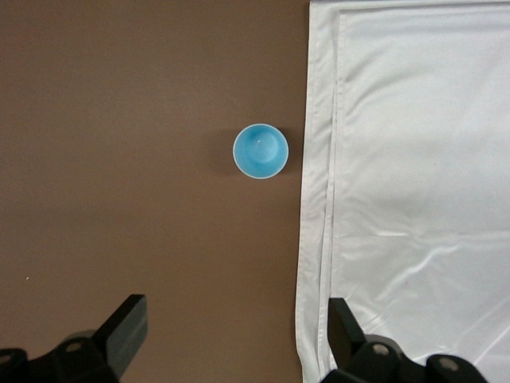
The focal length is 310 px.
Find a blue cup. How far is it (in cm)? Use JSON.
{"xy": [260, 148], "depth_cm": 50.2}
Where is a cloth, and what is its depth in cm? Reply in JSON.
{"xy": [404, 234], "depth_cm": 52.6}
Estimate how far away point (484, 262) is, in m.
0.531
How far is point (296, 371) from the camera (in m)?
0.600
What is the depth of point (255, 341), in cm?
59.0
